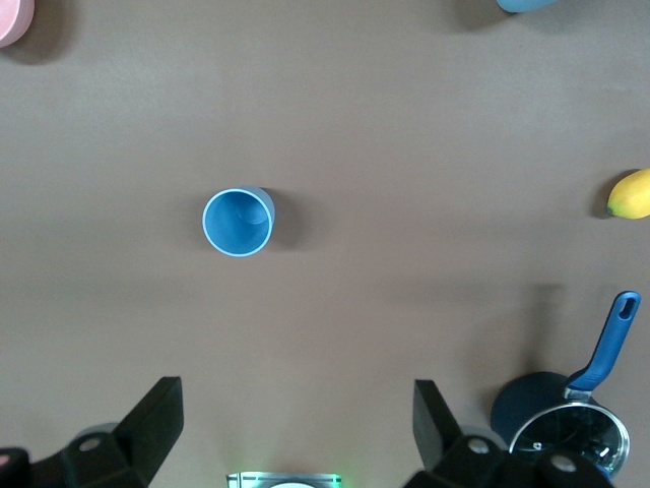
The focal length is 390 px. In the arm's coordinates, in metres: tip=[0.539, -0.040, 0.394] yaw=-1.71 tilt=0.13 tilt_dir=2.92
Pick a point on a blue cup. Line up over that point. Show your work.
Blue cup: at (240, 214)
Where the gripper would land: (320, 217)
Error right in the image ≈ -0.110 m
Error up in the image ≈ 0.008 m
Image right, in the arm's axes = (cos(yaw), sin(yaw)) = (cos(-1.71), sin(-1.71)) = (-0.139, -0.990)
Image up, in the arm's axes = (-sin(yaw), cos(yaw)) = (0.990, -0.139)
Move = error right × image right + error up × image up = -0.110 × (-0.139, -0.990) + 0.008 × (0.990, -0.139) = (0.023, 0.108) m
New position = tip + move = (0.539, -0.040) + (0.023, 0.108) = (0.562, 0.068) m
Length of the move = √(0.023² + 0.108²) = 0.110 m
Lined up before the move (within 0.02 m)? 0.110 ≥ 0.02, so no
